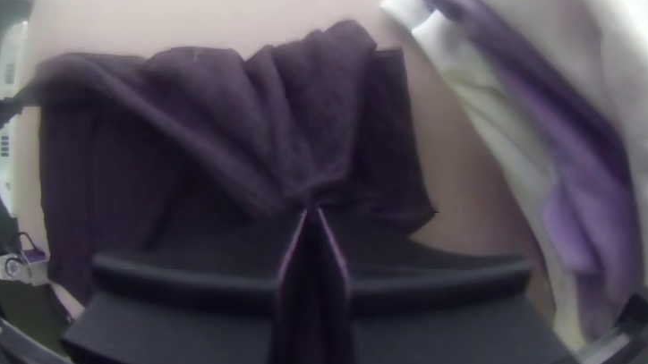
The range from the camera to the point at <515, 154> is 11cm.
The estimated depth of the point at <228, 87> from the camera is 19cm.
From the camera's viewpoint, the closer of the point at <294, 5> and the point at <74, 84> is the point at <294, 5>.
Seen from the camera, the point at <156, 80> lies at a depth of 21cm.
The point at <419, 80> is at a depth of 19cm.
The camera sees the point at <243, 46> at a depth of 23cm.
